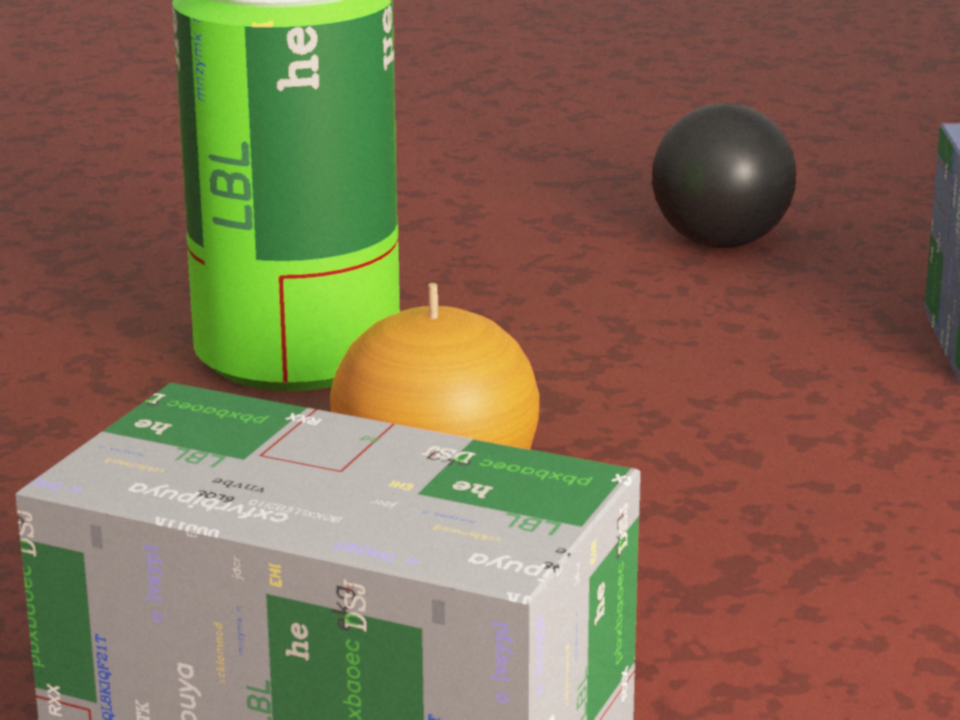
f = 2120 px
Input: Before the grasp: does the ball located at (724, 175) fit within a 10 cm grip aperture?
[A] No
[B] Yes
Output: [B]
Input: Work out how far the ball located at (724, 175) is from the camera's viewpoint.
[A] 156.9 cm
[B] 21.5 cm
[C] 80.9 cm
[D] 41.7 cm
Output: [C]
